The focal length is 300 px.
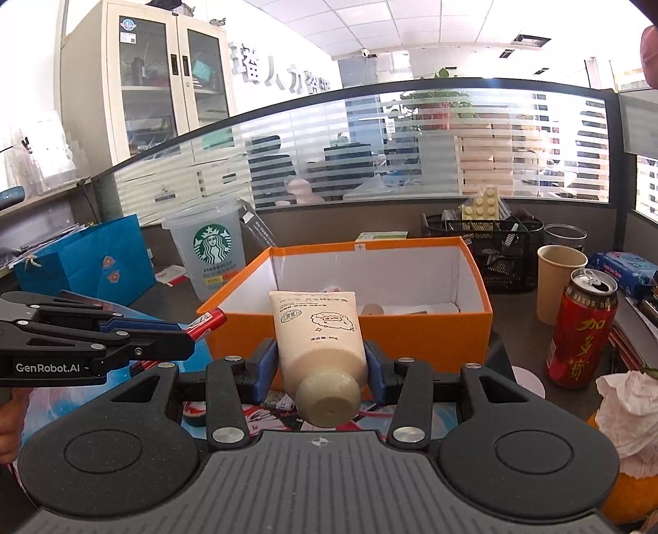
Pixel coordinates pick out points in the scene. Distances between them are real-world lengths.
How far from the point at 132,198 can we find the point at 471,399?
1033mm

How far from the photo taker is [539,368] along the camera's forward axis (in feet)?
0.890

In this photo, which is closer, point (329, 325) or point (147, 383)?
point (147, 383)

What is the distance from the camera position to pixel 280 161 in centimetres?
61.3

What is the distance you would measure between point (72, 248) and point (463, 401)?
0.670 m

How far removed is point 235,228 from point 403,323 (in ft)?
1.327

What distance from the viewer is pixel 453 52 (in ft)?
12.195

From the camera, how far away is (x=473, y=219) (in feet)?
1.606

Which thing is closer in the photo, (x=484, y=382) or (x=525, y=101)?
(x=484, y=382)

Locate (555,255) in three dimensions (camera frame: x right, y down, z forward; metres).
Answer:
(0.340, -0.025, 0.341)

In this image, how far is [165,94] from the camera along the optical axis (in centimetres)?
102.8

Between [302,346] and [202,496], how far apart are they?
8.5 centimetres

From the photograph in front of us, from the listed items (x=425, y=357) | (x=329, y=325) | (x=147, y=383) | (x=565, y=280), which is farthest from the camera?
(x=565, y=280)

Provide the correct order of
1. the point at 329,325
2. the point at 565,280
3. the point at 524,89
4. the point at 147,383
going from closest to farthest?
1. the point at 147,383
2. the point at 329,325
3. the point at 565,280
4. the point at 524,89

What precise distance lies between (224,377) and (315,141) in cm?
56.5

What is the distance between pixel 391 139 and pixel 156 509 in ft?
1.910

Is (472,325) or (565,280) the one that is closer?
(472,325)

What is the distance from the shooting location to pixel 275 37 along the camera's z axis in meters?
2.503

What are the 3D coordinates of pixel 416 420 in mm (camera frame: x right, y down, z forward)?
(22, 33, 61)

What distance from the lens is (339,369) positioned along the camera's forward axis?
4.47 inches

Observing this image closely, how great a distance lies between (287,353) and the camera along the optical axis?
0.123m

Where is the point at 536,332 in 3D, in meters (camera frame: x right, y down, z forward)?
(0.291, 0.080, 0.328)

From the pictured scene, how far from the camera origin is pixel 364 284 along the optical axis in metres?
0.456
